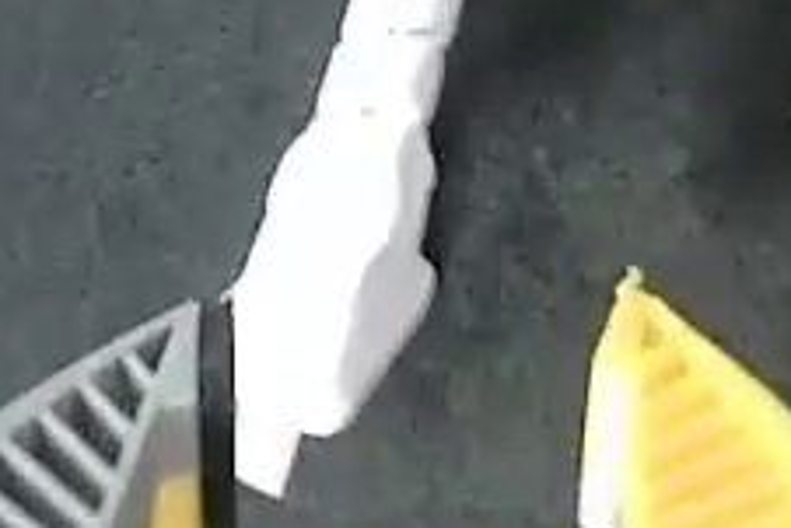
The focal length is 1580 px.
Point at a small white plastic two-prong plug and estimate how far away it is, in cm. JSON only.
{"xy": [337, 281], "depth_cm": 14.4}
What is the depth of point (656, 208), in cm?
14.5
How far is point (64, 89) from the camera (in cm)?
16.4
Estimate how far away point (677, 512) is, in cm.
10.8
